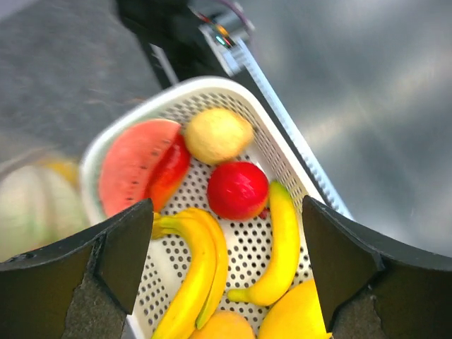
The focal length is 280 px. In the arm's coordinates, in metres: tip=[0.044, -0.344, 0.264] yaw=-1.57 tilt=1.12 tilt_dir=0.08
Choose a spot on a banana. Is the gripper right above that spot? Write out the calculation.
Banana: at (269, 289)
Going straight down, the gripper lands at: (256, 224)
Error right in the picture ≈ 0.016 m
Error up in the picture ≈ -0.078 m
Picture right, in the arm's axes = (cos(yaw), sin(yaw)) = (cos(-1.57), sin(-1.57)) = (0.001, -1.000)
Picture up, in the arm's axes = (-sin(yaw), cos(yaw)) = (1.000, 0.001)
Move = error right × picture right + error up × picture up = 0.016 × (0.001, -1.000) + (-0.078) × (1.000, 0.001) = (-0.078, -0.016) m
New position = tip + move = (0.044, -0.344) + (-0.078, -0.016) = (-0.034, -0.360) m
Distance to move = √((-0.078)² + (-0.016)²) = 0.080 m
Lined up (within 0.02 m)? 0.080 ≥ 0.02, so no
